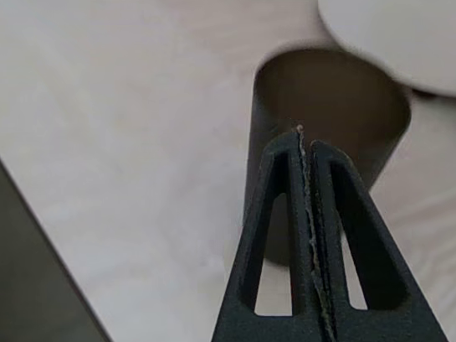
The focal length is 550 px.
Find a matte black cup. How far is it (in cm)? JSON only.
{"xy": [327, 93], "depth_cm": 30.4}
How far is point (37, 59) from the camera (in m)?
0.432
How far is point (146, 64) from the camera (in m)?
0.446
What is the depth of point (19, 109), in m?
0.392
